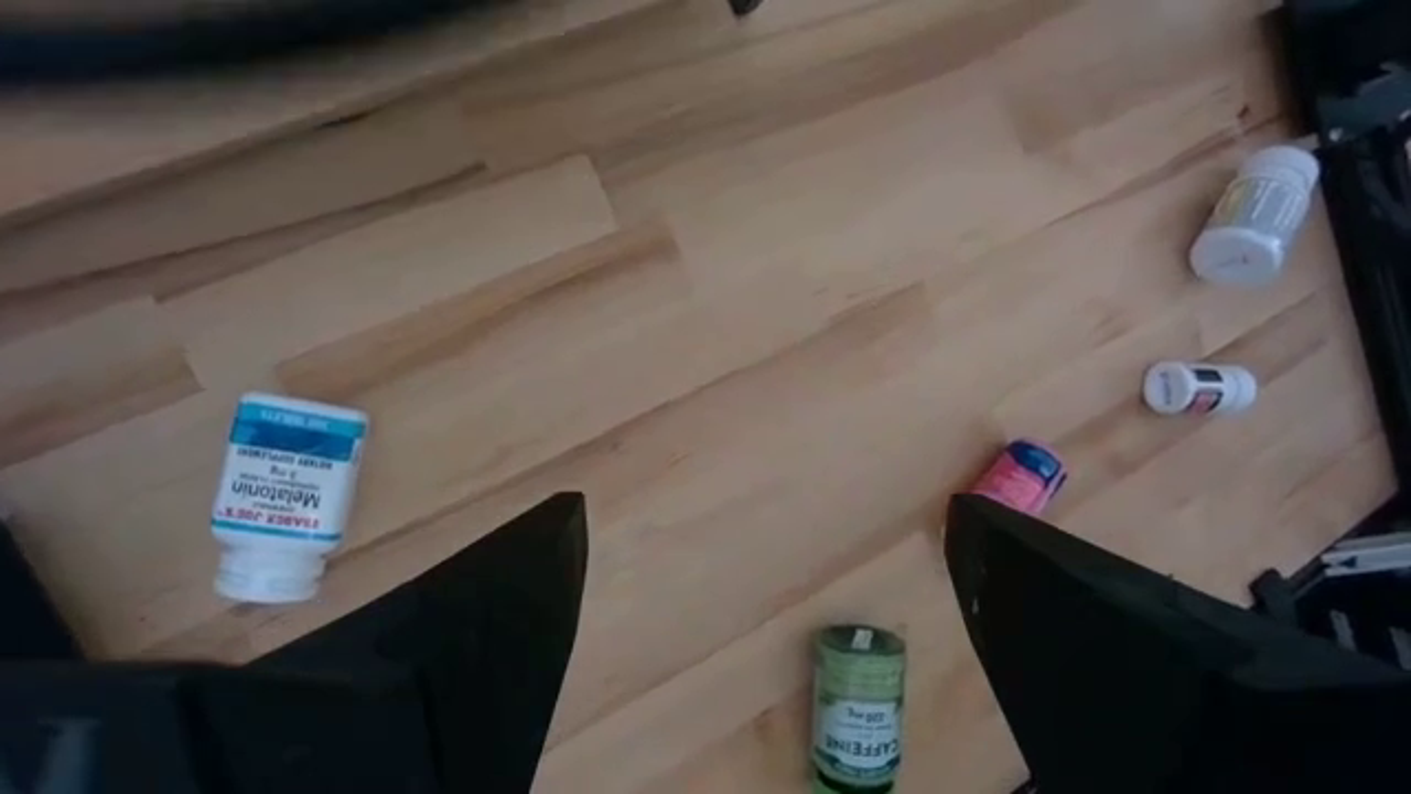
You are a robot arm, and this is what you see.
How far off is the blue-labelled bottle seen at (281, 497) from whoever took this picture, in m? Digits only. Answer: 0.289
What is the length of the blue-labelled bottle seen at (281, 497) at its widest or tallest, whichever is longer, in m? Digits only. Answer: 0.083
